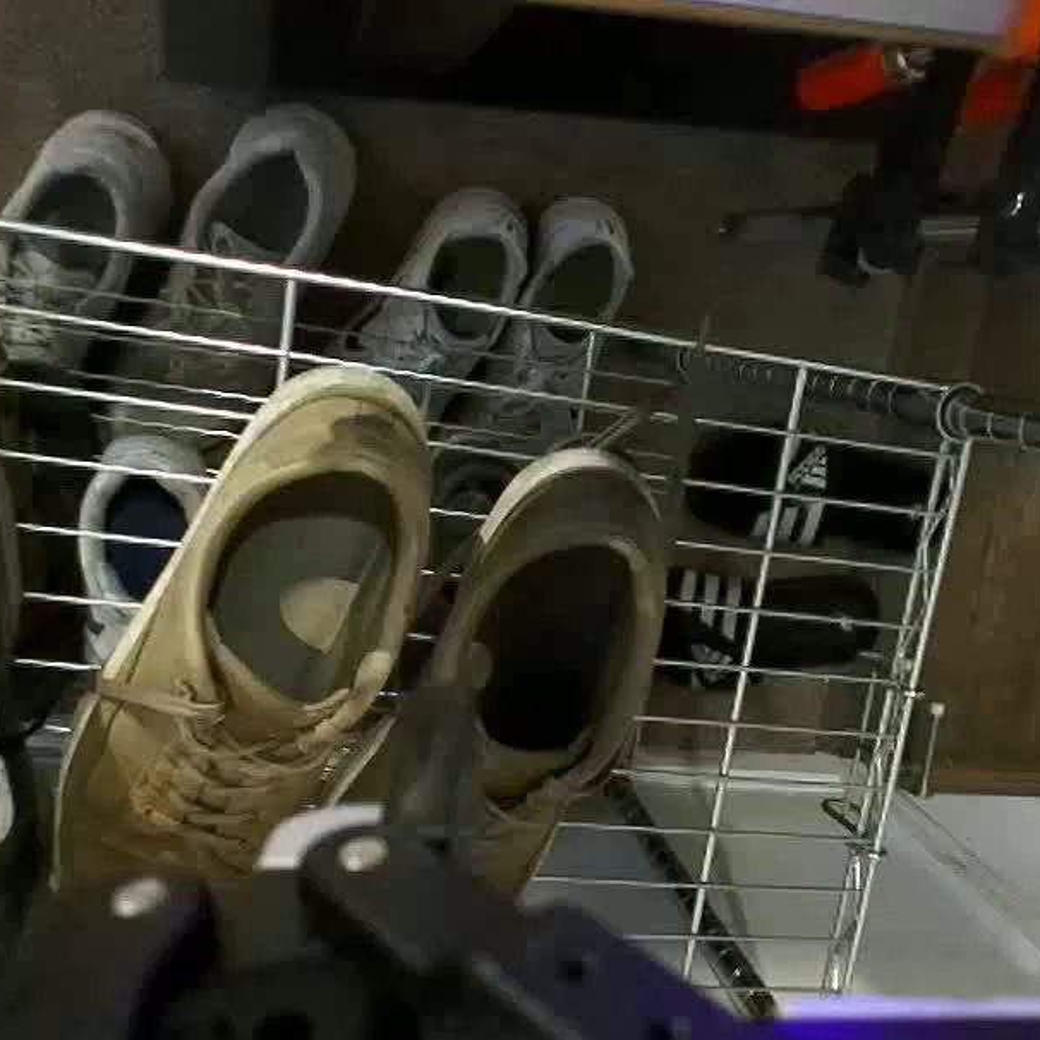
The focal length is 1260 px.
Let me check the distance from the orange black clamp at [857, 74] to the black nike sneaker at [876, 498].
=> 0.634 m or so.
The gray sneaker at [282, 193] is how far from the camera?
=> I'd estimate 0.983 m.
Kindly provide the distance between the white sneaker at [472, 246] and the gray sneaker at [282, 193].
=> About 0.153 m.
